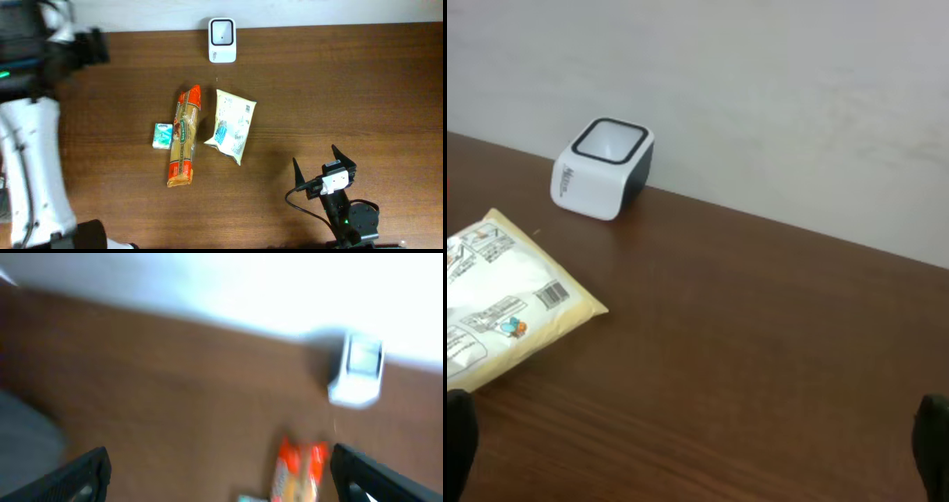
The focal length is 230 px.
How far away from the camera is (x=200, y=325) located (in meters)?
0.539

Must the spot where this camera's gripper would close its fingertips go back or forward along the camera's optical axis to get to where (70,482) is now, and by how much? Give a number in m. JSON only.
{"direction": "back", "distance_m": 0.024}

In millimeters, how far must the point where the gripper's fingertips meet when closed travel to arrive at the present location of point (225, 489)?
363

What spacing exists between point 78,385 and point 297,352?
491 millimetres

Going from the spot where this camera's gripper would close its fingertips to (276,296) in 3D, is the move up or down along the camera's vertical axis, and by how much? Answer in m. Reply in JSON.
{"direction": "up", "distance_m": 0.194}

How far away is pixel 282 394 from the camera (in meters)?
0.503

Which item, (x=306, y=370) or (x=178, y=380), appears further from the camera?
(x=306, y=370)

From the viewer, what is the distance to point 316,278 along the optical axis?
0.388m

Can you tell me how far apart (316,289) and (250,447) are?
325 millimetres

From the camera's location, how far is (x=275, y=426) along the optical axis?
47.3 cm

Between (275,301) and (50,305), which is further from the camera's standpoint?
(50,305)

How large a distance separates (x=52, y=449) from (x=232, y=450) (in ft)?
1.037

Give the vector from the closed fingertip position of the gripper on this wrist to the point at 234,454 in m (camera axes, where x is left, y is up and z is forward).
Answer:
(-0.024, -0.117, 0.345)

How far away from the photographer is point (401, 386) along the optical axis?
55.6cm

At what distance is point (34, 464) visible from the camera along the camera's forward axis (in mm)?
328

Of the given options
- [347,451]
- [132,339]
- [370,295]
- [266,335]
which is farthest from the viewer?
[266,335]

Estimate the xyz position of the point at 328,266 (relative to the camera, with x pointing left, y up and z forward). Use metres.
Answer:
(-0.174, 0.183, 0.364)

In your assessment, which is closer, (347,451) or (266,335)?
(347,451)

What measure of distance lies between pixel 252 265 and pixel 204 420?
303 mm

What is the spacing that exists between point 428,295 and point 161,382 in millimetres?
517

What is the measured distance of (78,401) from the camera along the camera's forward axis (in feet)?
1.432

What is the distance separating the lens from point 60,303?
511 millimetres

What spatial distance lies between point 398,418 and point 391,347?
0.557ft

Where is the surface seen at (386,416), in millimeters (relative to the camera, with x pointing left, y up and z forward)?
(-381, -90, 519)

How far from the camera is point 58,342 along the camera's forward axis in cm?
47.5

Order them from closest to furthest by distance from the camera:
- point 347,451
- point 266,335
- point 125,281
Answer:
point 347,451
point 125,281
point 266,335

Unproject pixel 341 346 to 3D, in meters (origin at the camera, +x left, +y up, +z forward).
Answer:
(-0.294, 0.079, 0.555)
